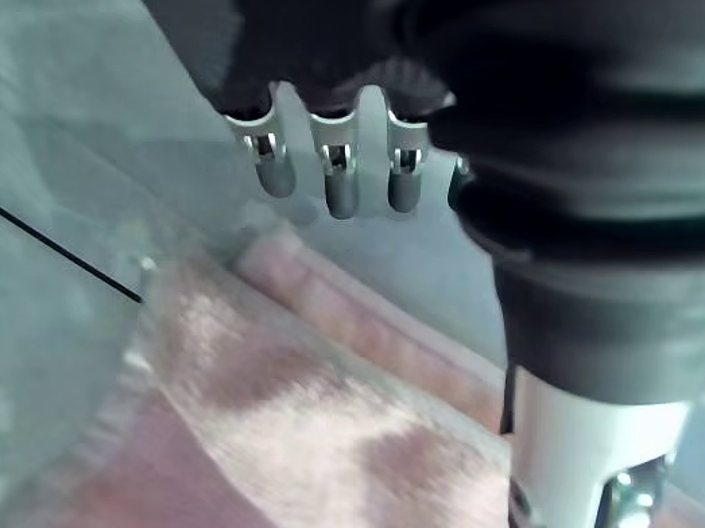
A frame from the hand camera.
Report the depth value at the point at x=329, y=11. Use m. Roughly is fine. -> 0.07 metres.
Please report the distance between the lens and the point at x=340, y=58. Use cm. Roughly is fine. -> Somewhere near 8 centimetres.
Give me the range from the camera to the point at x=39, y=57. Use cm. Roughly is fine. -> Roughly 21 centimetres.
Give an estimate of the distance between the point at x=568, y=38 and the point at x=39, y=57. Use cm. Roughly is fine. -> Roughly 25 centimetres in a straight line.
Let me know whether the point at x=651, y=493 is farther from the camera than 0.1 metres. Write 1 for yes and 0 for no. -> 0
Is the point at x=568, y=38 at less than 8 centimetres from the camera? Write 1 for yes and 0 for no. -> 1
